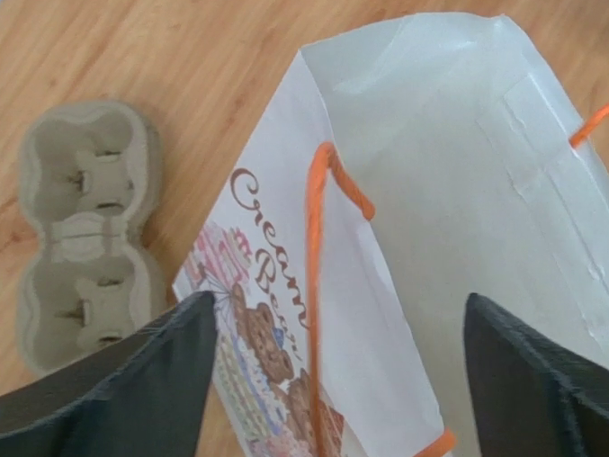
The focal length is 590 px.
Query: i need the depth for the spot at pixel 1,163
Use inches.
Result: Roughly 21.3 in
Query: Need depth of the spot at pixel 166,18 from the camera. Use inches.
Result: Roughly 21.3 in
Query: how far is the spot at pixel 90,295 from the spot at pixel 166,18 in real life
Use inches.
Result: Roughly 10.1 in
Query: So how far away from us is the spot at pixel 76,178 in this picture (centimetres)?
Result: Roughly 49.5 cm
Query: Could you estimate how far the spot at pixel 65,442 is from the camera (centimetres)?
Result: Roughly 6.9 cm
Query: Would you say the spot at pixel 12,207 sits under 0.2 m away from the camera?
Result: No
